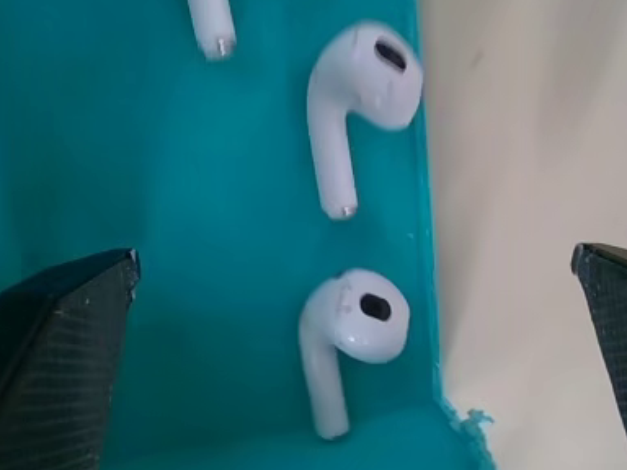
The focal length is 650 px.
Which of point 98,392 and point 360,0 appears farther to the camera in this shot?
point 360,0

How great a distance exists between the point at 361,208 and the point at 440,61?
0.034 metres

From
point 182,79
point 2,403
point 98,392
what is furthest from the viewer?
point 182,79

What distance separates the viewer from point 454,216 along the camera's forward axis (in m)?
0.136

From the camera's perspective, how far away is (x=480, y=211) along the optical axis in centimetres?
13.8

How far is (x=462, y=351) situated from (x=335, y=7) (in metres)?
0.078

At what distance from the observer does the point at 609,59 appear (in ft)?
0.453

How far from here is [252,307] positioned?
0.135 metres

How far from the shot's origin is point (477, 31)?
131 millimetres

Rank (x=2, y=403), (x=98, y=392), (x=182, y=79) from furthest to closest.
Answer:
1. (x=182, y=79)
2. (x=98, y=392)
3. (x=2, y=403)

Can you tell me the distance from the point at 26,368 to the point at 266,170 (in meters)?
0.075

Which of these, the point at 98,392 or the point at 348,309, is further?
the point at 348,309

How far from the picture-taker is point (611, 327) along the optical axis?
0.092 m

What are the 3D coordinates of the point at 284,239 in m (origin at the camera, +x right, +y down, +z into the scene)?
(-0.006, 0.001, 0.135)

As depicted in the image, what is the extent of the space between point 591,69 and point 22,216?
4.67 inches

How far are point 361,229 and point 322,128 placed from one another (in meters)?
0.024

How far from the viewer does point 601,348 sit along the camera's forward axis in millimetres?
97

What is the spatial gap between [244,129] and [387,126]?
0.029 metres

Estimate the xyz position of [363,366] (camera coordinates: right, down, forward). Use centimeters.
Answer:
(1.1, 2.8, 14.1)

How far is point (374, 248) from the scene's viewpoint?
0.139 metres

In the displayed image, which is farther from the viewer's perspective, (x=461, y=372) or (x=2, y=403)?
(x=461, y=372)

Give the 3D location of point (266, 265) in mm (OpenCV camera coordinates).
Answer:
(-10, 6, 135)

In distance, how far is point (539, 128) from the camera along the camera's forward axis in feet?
0.452
